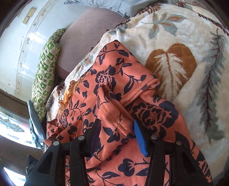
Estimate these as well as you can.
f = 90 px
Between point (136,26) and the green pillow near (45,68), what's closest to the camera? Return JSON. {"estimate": "point (136,26)"}
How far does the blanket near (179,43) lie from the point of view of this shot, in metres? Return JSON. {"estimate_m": 0.119}
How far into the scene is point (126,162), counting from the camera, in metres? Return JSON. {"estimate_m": 0.090}
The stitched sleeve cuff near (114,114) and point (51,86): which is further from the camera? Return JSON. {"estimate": "point (51,86)"}
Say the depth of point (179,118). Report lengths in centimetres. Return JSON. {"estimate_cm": 7.5}
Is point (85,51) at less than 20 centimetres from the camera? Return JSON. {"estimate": false}
